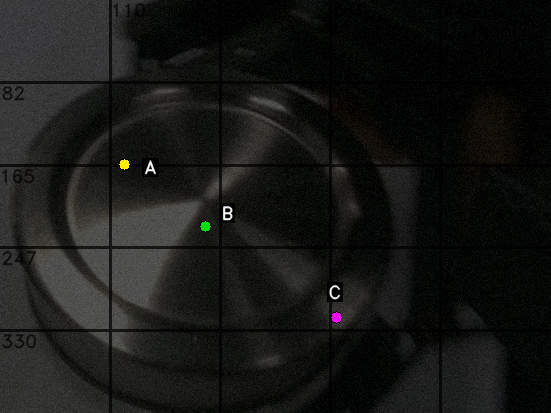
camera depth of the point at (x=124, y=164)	122 millimetres
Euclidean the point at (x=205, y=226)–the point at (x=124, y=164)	25 millimetres
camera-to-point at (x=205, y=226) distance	117 millimetres
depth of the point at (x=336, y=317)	114 millimetres
